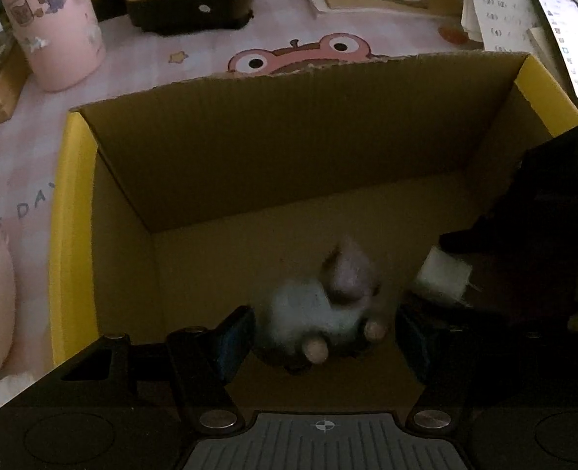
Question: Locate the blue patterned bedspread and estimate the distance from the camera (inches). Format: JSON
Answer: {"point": null, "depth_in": null}

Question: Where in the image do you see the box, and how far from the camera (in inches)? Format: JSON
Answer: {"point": [81, 228], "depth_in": 5}

